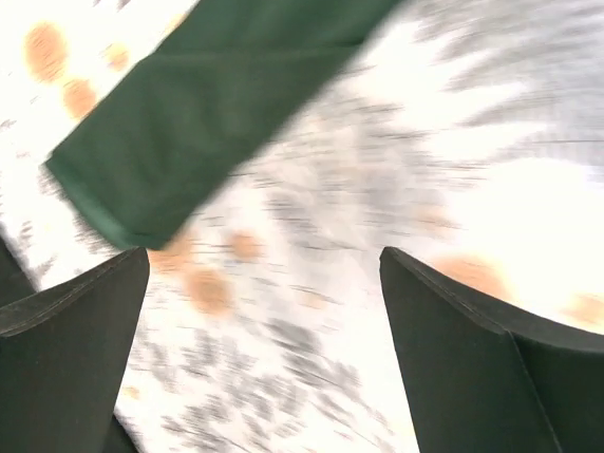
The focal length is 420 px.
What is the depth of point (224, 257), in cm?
24.7
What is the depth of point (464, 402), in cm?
8.6
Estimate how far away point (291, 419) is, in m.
0.25
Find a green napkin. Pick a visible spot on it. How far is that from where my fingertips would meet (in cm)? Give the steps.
Where the fingertips would meet: pixel (262, 257), depth ≈ 14.9 cm
Green napkin: pixel (290, 12), depth ≈ 19.5 cm
Forward = object depth − fingertip depth = 19.5 − 14.9 = 4.6 cm
Right of the fingertips ≈ 1.3 cm
Down from the fingertips ≈ -11.0 cm
Straight-line distance = √(forward² + right² + down²) = √(4.6² + 1.3² + (-11.0)²) = 12.0 cm
